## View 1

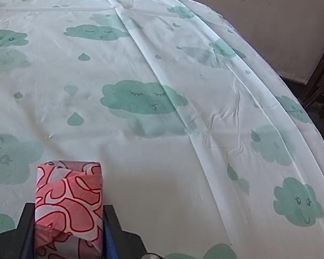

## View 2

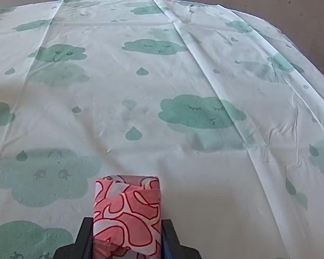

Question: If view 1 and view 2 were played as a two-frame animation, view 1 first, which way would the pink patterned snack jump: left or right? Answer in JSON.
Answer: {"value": "right"}

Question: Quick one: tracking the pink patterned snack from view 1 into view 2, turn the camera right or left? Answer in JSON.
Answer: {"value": "right"}

